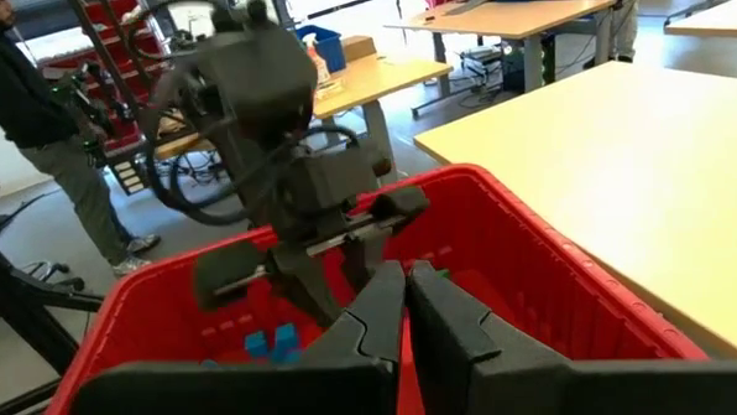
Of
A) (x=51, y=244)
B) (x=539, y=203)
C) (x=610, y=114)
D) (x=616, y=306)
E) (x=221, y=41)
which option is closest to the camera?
(x=221, y=41)

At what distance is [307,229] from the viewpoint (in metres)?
0.294

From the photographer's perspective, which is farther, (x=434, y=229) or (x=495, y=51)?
(x=495, y=51)

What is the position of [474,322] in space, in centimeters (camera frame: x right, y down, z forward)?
(1.8, 2.0, 7.0)

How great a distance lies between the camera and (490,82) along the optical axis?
11.774 feet

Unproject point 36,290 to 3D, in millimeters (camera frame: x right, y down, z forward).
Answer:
(-482, 121, 586)

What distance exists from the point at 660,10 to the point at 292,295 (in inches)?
177.86

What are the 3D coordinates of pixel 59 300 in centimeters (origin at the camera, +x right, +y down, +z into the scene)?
(-46.8, 14.1, 61.2)

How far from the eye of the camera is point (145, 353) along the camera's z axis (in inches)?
19.01

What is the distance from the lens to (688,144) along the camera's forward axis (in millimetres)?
801

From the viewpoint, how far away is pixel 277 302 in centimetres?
56.6

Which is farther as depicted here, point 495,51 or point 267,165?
point 495,51

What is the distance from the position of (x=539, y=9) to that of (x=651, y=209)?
2.484 metres

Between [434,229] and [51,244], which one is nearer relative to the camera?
[434,229]

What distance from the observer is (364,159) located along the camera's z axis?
27.7 centimetres

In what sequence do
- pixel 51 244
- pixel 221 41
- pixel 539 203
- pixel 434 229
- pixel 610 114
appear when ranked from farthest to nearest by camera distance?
pixel 51 244, pixel 610 114, pixel 539 203, pixel 434 229, pixel 221 41

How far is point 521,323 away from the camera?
498 millimetres

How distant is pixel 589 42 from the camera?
121.87 inches

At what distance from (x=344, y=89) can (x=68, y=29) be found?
301.2cm

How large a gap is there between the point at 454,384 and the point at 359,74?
7.783 ft

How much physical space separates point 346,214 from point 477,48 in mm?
3911

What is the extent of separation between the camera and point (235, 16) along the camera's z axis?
0.858ft

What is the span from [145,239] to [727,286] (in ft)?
9.588
